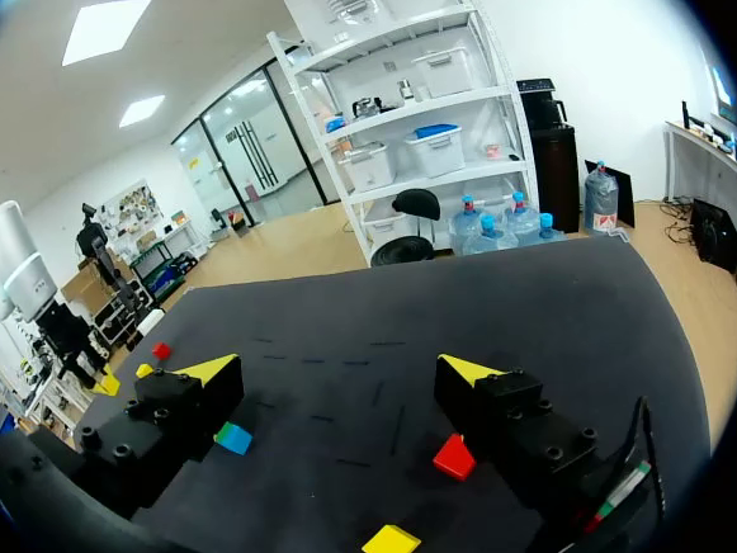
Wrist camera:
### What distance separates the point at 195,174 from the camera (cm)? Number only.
382.8

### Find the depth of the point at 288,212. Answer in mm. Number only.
3917

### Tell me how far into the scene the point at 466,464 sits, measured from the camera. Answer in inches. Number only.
6.4

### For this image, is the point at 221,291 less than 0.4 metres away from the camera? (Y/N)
N.

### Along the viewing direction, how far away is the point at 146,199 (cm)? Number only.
310.6

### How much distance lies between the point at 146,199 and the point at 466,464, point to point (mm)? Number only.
4885

